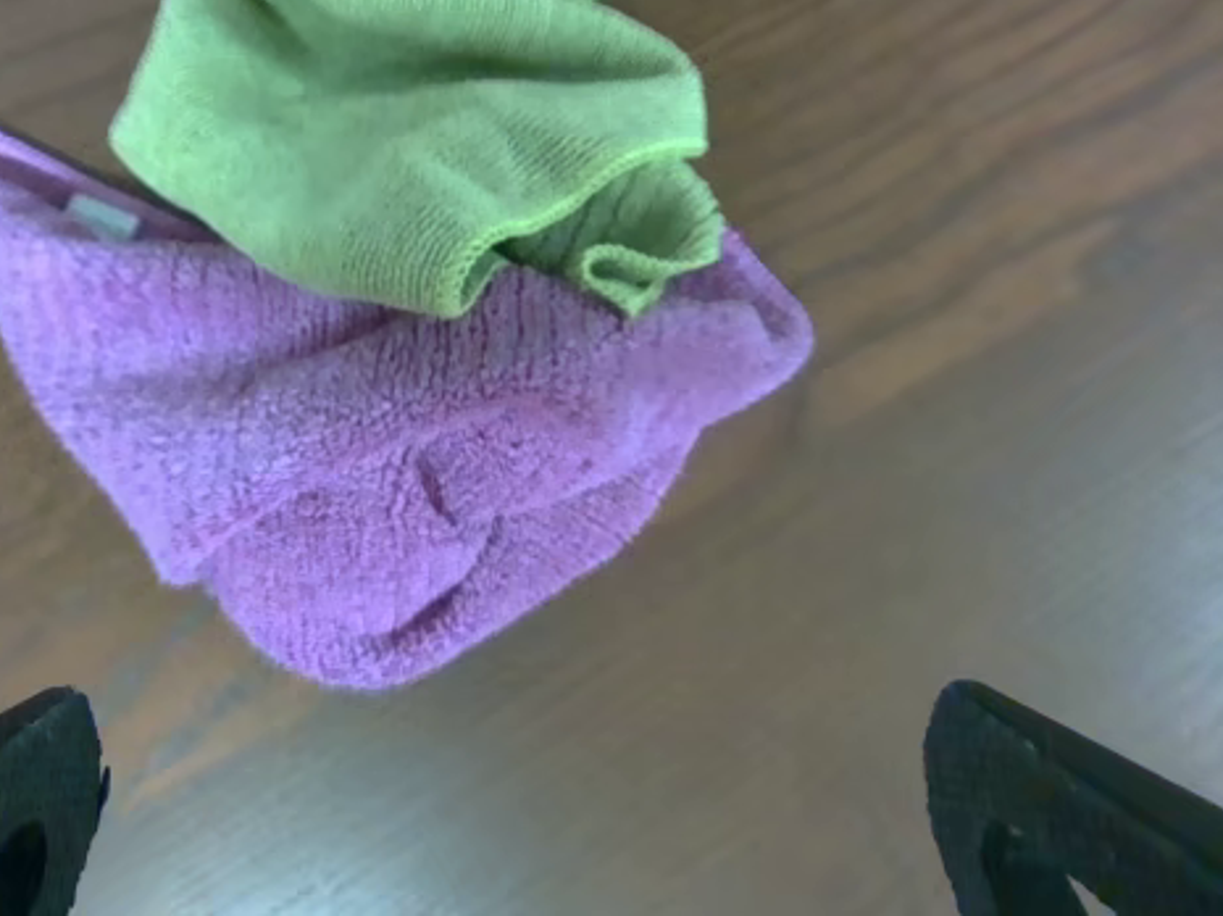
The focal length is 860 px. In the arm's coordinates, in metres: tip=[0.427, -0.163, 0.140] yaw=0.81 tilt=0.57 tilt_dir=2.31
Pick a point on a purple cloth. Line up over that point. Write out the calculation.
Purple cloth: at (377, 467)
Spot straight below the gripper: (478, 642)
Gap right in the picture ≈ -0.024 m
Gap up in the picture ≈ 0.042 m
Picture right, in the arm's axes = (cos(yaw), sin(yaw)) = (cos(0.81), sin(0.81)) = (0.689, 0.724)
Picture up, in the arm's axes = (-sin(yaw), cos(yaw)) = (-0.724, 0.689)
Move = gap right * picture right + gap up * picture up = -0.024 * (0.689, 0.724) + 0.042 * (-0.724, 0.689) = (-0.047, 0.012) m
Target = tip + move = (0.427, -0.163) + (-0.047, 0.012) = (0.380, -0.151) m
Length of the move = sqrt((-0.047)^2 + 0.012^2) = 0.049 m
Lined up before moving (within 0.02 m)? 0.049 >= 0.02, so no
